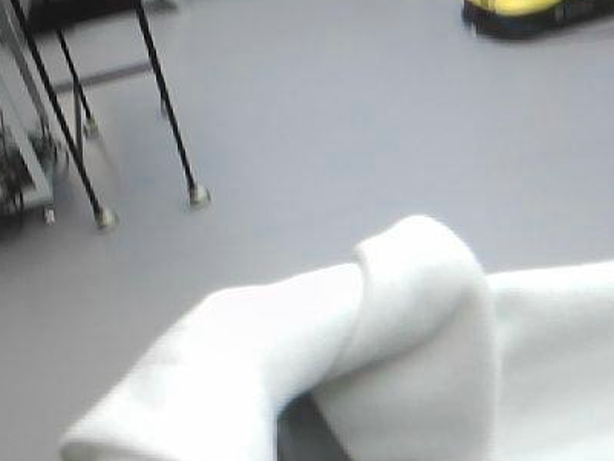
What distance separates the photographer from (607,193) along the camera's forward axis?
2.60 meters

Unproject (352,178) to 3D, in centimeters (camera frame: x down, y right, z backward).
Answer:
(-20.2, 17.6, -295.2)

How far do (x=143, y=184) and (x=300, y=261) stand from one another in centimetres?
101.5

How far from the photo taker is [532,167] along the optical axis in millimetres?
2805

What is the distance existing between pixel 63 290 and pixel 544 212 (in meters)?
1.68

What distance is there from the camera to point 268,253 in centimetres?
262.9

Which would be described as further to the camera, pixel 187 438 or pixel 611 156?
pixel 611 156

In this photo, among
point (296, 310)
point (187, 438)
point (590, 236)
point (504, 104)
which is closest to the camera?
point (187, 438)

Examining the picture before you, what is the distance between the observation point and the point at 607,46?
3519mm

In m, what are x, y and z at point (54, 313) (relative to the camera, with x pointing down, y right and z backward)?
(0.287, -0.872, -2.560)

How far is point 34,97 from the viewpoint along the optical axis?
3.38 meters

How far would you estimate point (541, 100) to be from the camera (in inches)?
126.61

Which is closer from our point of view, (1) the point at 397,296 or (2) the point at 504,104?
(1) the point at 397,296

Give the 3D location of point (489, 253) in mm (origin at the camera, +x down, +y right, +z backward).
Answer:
(72, 566, -2427)

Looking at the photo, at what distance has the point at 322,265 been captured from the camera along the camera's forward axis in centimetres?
251.4

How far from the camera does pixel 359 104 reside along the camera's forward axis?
347.3cm

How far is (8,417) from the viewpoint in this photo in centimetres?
214.8

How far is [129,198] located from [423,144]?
1.23 m

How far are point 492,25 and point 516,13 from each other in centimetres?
14.8

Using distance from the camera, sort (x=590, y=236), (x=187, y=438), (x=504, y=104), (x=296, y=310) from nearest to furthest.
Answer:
(x=187, y=438) < (x=296, y=310) < (x=590, y=236) < (x=504, y=104)

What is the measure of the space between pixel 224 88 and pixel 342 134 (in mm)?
937

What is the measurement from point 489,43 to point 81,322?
2409mm

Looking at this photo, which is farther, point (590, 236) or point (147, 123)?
point (147, 123)
